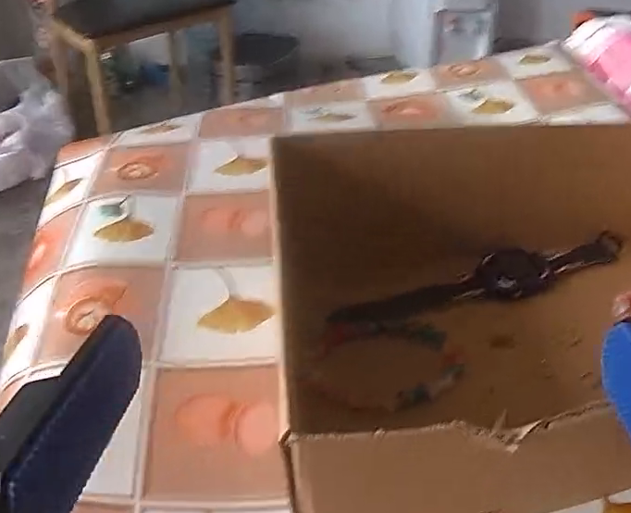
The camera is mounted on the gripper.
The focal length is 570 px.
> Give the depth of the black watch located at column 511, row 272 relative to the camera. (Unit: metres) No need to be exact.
0.38 m
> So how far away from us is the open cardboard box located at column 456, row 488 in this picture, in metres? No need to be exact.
0.22 m
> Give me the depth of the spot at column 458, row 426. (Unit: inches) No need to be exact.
7 in
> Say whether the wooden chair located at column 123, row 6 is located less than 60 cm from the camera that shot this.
no
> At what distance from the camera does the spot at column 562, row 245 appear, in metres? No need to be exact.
0.42 m
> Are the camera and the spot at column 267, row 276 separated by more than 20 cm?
yes
